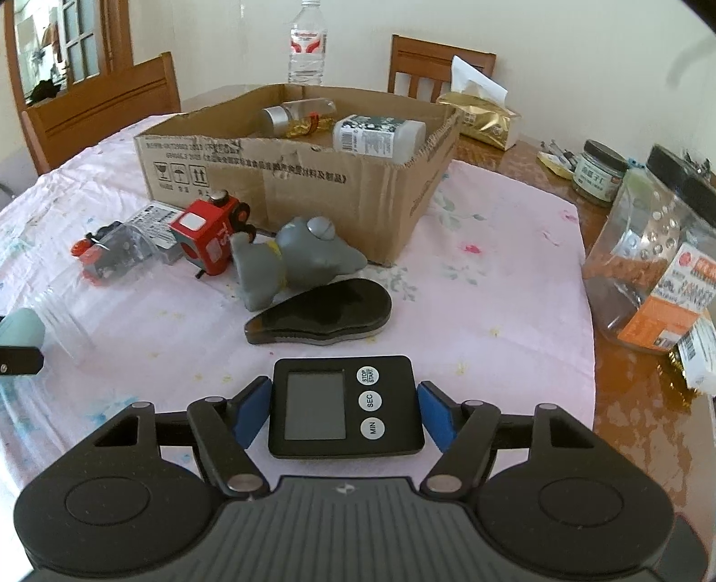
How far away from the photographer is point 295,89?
0.40m

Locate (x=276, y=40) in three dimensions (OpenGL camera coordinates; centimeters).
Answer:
(-34.8, 112.8, -117.4)

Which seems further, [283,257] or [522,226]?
[522,226]

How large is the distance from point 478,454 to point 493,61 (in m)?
1.29

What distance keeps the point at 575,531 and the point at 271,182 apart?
0.761 ft

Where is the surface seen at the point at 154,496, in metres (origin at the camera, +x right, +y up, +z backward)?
(-0.036, -0.036, -0.044)

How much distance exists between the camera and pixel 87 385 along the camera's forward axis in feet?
0.49

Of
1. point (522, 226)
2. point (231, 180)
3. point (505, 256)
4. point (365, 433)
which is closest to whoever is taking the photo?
point (365, 433)

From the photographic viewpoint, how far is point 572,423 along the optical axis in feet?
0.24

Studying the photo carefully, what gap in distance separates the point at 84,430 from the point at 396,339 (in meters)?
0.19

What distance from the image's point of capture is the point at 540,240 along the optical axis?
283 millimetres

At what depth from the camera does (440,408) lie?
107mm

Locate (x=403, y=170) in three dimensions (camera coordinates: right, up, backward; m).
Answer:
(0.026, 0.067, -0.179)

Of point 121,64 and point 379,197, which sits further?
point 121,64

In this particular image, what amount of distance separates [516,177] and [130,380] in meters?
0.46

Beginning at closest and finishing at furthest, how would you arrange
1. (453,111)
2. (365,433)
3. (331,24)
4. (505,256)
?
(365,433) → (505,256) → (453,111) → (331,24)

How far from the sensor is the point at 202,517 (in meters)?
0.04

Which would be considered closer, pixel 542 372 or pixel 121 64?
pixel 542 372

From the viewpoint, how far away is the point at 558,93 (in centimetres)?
92.5

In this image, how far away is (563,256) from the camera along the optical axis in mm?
270

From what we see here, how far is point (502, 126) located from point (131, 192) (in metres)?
0.51

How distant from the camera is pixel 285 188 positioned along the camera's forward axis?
0.703 ft

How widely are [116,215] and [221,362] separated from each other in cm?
23.1
